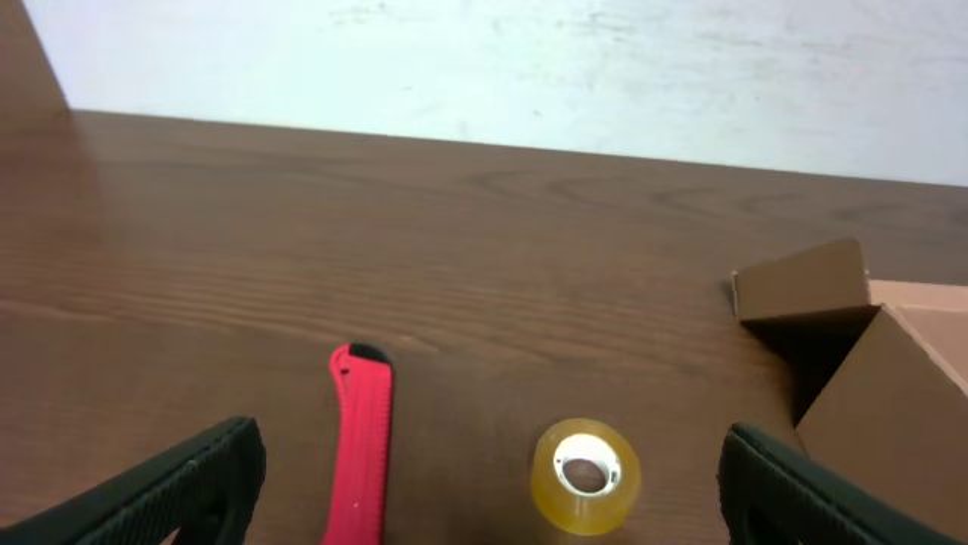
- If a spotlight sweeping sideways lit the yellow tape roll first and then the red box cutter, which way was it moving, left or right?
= left
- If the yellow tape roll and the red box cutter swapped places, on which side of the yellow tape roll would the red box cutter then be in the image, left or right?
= right
